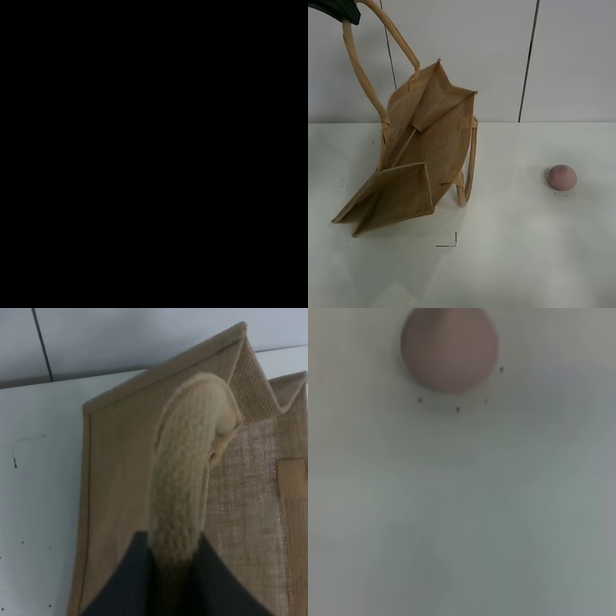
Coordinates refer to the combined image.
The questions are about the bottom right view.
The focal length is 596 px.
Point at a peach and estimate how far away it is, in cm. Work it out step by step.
Pixel: (449, 347)
Edge pixels: (400, 349), (499, 349)
Span in pixels = 499 - 400 = 99 px
Real span ≈ 6.9 cm
Depth = focal length · real span / span in pixels = 596 · 6.9 / 99 = 41.5 cm
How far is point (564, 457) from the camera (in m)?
0.426
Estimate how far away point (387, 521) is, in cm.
40.5
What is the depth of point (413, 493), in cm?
41.3
